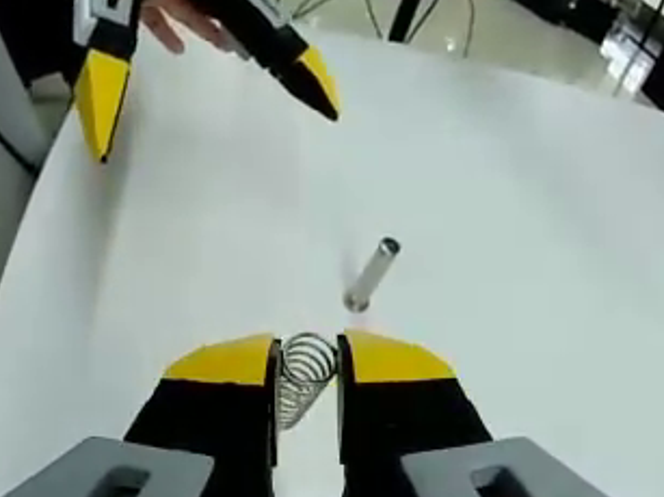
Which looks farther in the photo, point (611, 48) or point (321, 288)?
point (611, 48)

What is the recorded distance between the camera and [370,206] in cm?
35.3

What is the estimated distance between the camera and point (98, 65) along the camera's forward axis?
0.172m

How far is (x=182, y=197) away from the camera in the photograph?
30.4cm

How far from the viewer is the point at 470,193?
402mm

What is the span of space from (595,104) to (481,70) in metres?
0.249

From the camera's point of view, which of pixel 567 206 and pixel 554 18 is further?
pixel 554 18

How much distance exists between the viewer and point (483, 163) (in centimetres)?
44.1

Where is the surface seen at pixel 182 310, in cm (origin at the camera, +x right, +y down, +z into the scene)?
(-8.3, 3.8, 25.1)

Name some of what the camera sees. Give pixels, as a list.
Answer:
- spring (306, 385)

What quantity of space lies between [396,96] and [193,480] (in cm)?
47.9

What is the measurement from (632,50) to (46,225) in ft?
19.000

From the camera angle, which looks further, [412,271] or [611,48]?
[611,48]

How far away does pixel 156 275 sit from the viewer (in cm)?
25.9

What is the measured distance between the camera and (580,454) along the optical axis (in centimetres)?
25.1

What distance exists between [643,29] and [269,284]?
19.807ft

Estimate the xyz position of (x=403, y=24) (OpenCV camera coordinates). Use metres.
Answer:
(0.145, -0.422, 0.797)

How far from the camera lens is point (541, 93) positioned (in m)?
0.619
